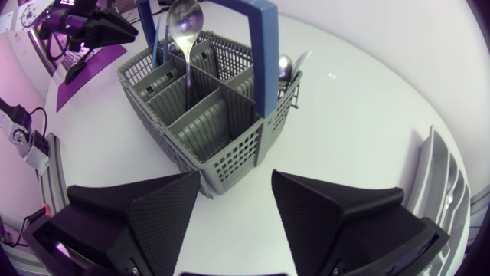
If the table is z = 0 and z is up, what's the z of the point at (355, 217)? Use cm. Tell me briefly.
Measured up from the table, the point at (355, 217) is at 17.9 centimeters.

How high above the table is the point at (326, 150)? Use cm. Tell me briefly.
The point at (326, 150) is 0.0 centimeters above the table.

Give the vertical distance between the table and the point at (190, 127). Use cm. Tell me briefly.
Relative to the table, the height of the point at (190, 127) is 7.4 centimeters.

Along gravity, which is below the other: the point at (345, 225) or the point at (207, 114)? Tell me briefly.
Of the point at (345, 225) and the point at (207, 114), the point at (207, 114) is lower.

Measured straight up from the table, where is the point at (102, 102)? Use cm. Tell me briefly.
Measured up from the table, the point at (102, 102) is at 0.0 centimeters.

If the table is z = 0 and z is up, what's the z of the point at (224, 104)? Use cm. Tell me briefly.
Measured up from the table, the point at (224, 104) is at 7.6 centimeters.

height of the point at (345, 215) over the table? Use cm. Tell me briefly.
Relative to the table, the height of the point at (345, 215) is 17.9 centimeters.

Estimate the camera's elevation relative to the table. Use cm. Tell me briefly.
The lens's height over the table is 23.4 centimeters.

